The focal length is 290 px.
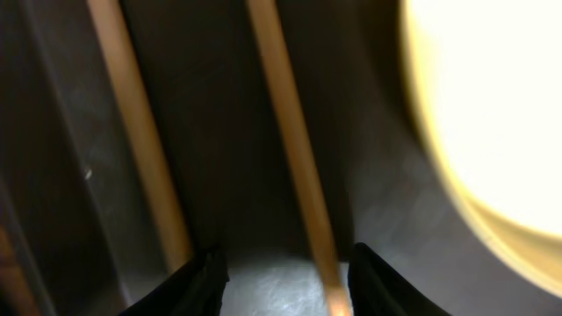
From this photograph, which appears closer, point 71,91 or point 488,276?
point 71,91

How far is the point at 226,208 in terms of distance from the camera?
9.2 cm

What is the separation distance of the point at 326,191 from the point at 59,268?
9.0 cm

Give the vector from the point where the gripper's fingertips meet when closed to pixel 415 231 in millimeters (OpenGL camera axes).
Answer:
(47, 8, -3)

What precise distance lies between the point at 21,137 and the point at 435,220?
13.4 cm

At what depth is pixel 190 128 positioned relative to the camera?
8.7 cm

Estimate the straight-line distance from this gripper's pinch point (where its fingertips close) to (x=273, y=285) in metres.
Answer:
0.011

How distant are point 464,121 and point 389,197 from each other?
0.033m

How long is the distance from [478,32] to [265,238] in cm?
9.2

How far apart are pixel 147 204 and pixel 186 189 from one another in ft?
0.043

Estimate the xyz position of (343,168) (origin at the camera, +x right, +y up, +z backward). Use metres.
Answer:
(0.020, -0.003, -0.092)

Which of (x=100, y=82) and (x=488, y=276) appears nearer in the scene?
(x=100, y=82)

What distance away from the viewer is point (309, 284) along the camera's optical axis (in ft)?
0.323

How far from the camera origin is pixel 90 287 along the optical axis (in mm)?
93

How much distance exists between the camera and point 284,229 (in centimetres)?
9.5

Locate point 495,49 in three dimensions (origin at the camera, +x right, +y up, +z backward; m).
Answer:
(0.065, 0.033, -0.086)

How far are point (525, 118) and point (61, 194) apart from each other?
0.149 metres

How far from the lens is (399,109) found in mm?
90

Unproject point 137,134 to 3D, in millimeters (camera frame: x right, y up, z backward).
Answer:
(-44, 7, -85)

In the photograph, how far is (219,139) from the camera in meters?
0.089

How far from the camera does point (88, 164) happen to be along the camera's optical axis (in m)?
0.087

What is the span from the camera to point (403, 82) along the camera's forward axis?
0.291ft

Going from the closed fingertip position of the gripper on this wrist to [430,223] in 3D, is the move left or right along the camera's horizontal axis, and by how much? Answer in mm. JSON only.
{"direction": "right", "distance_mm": 52}
